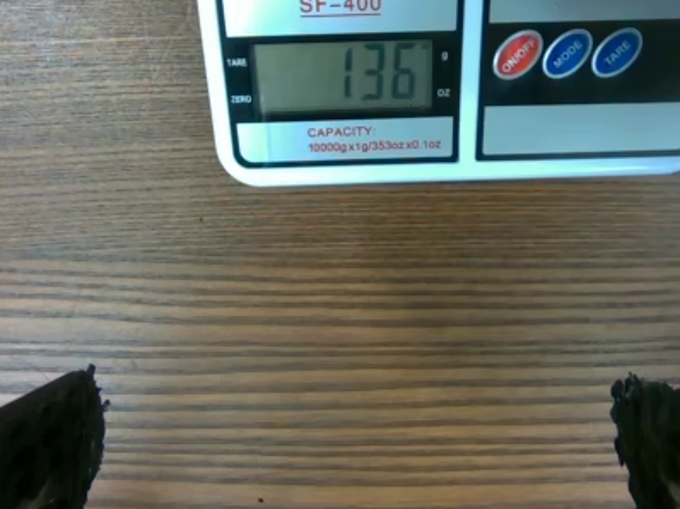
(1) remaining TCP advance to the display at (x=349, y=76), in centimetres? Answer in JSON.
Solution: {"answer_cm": 9.0}
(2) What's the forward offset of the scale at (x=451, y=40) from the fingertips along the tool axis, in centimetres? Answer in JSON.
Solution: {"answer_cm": 9.1}
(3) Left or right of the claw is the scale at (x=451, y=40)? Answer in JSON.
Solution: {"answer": "right"}
